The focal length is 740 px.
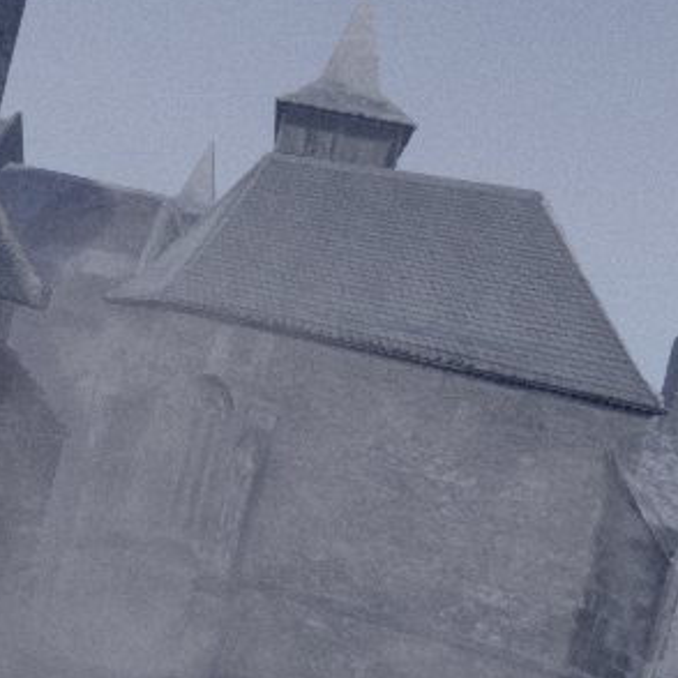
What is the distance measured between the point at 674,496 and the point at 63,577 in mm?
23056

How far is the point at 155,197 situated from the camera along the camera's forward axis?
24547 mm

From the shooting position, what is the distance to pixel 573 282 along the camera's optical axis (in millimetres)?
16832

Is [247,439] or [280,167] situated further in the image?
[280,167]

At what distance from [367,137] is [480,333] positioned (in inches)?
420

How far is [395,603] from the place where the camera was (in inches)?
584

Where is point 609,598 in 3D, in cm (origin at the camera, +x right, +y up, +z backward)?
(479, -476, -1415)

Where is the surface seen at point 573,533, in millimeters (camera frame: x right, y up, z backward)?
(4289, -3729, -14671)

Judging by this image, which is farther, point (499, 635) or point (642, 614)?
point (499, 635)

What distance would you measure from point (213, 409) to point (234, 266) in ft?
10.9

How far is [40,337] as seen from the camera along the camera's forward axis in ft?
67.3

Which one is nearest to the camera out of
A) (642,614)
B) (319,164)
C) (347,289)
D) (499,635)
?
(642,614)

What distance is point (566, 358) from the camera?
15.4 m

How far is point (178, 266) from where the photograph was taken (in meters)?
17.1

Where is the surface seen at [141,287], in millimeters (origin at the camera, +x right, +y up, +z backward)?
(-4799, 1221, -17295)

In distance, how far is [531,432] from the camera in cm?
1494

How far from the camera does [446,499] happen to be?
15.0 m

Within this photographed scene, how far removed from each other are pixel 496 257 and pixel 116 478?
9672 millimetres

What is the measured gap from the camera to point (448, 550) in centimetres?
1485

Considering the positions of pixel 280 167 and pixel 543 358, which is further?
pixel 280 167

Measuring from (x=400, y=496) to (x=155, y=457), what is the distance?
5262 millimetres

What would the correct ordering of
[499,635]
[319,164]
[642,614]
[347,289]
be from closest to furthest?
[642,614]
[499,635]
[347,289]
[319,164]

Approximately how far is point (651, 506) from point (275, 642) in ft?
24.9
